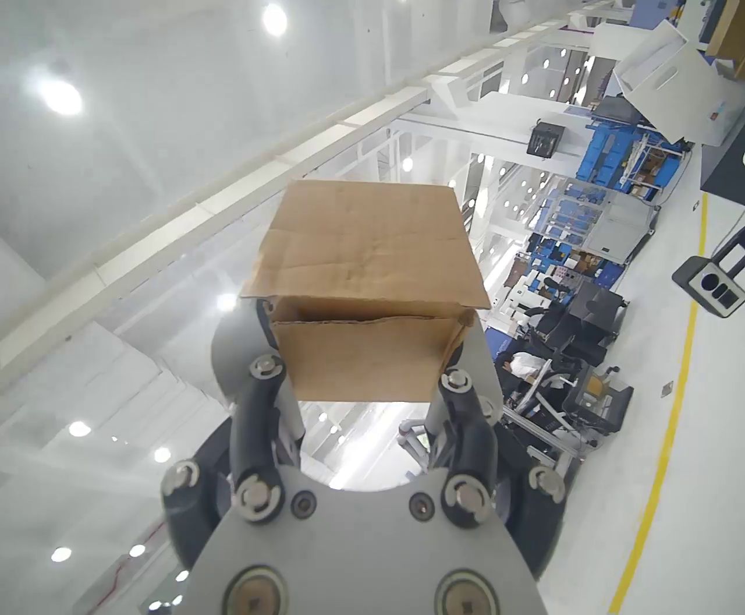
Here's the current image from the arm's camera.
Looking at the cardboard at (371,274), how wide is it? Write numbers in words.
eighty-six millimetres
What's the camera depth reading for the cardboard at (371,274)? Write numbers in words.
one hundred millimetres
